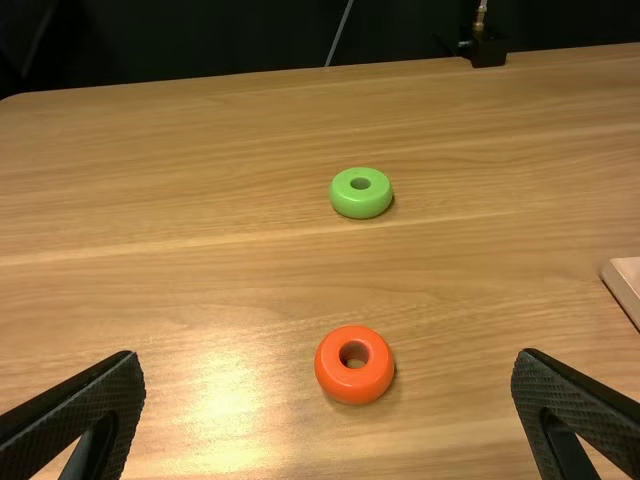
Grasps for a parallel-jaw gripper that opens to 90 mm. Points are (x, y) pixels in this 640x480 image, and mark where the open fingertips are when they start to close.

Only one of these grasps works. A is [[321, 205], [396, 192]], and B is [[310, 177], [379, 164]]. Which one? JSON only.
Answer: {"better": "A", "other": "misses"}

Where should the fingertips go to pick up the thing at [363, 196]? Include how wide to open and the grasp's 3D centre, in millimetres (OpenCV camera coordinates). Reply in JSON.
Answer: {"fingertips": [[317, 198], [404, 199]], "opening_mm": 73, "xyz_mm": [31, -33, 332]}

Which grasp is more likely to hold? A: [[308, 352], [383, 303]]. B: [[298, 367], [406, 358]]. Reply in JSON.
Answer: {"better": "B", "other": "slips"}

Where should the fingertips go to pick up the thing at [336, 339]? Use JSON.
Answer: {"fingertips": [[296, 369], [411, 373]]}

